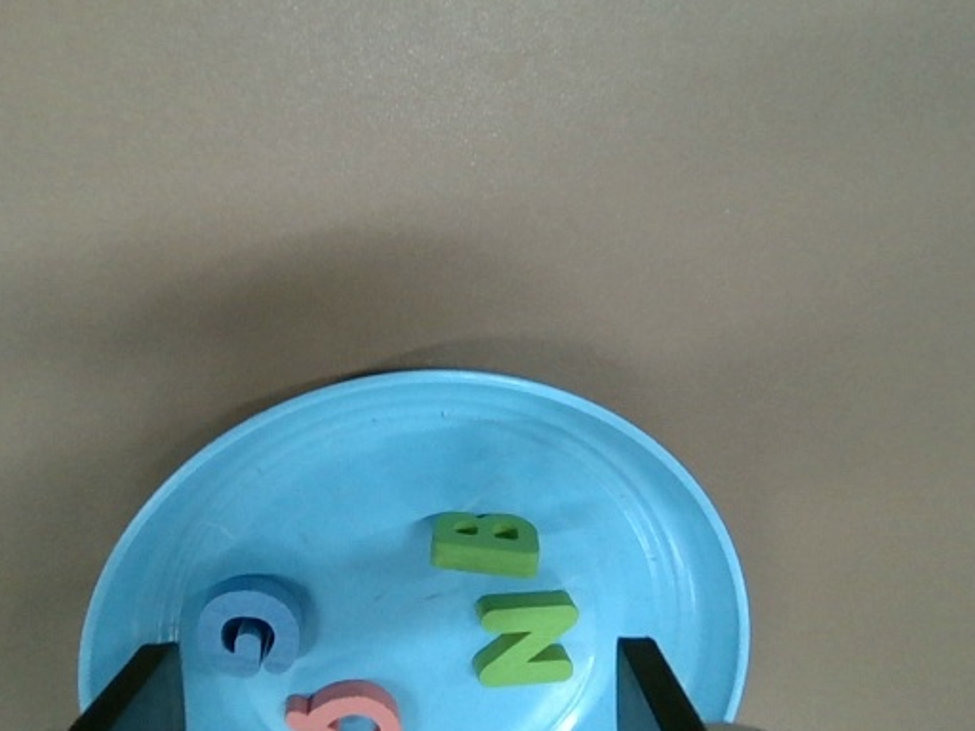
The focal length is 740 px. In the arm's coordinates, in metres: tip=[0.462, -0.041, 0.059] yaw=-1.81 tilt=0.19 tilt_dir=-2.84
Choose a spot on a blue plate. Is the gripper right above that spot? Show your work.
Blue plate: pixel (318, 495)
Spot straight below the gripper: (389, 526)
Gap right in the image ~ -0.020 m
Gap up in the image ~ 0.012 m
Image right, in the arm's axes = (cos(yaw), sin(yaw)) = (cos(-1.81), sin(-1.81)) = (-0.237, -0.972)
Image up, in the arm's axes = (-sin(yaw), cos(yaw)) = (0.972, -0.237)
Move = gap right * image right + gap up * image up = -0.020 * (-0.237, -0.972) + 0.012 * (0.972, -0.237) = (0.016, 0.017) m
New position = tip + move = (0.462, -0.041) + (0.016, 0.017) = (0.478, -0.024) m
Length of the move = sqrt(0.016**2 + 0.017**2) = 0.023 m
Lined up (within 0.02 m)? 0.023 >= 0.02, so no
